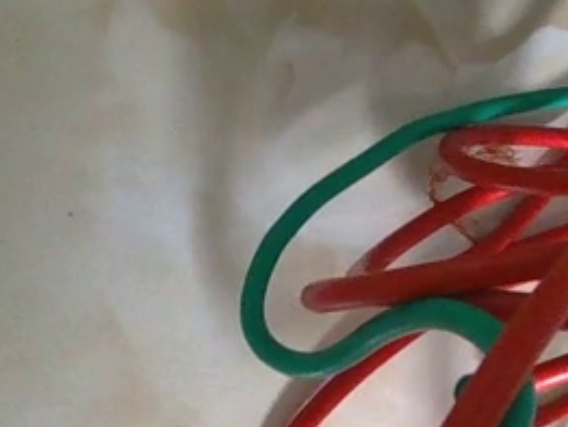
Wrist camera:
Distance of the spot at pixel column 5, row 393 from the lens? The depth is 10.3 cm.
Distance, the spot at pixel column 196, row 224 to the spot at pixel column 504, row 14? The distance is about 5.9 cm.
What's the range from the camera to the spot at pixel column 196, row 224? The spot at pixel column 196, row 224 sits about 11.2 cm away.
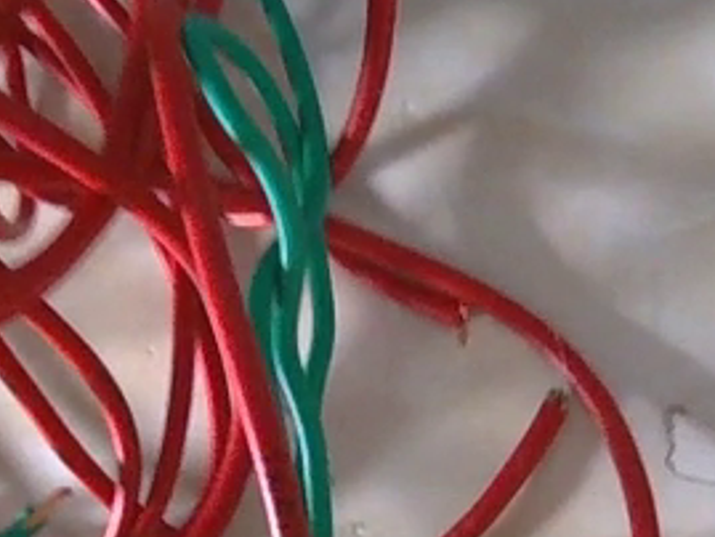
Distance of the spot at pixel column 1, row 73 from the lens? The depth is 15.5 cm.
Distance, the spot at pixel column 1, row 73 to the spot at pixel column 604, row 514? The distance is about 10.5 cm.
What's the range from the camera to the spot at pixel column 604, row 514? The spot at pixel column 604, row 514 sits about 12.5 cm away.
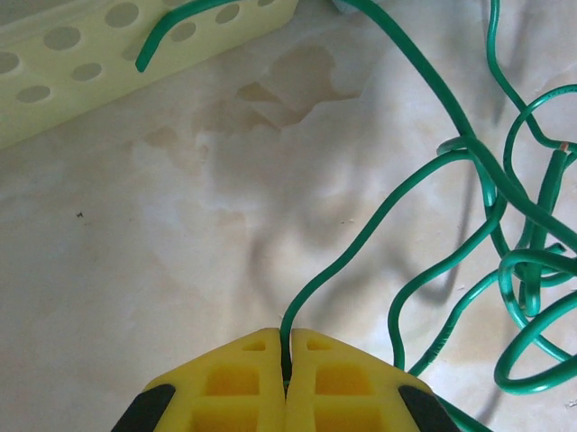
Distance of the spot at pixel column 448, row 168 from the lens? The depth is 13.8 cm.
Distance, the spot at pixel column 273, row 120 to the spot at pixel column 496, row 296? The distance is about 10.7 cm.
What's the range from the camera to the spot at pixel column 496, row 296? The spot at pixel column 496, row 296 sits about 13.4 cm away.
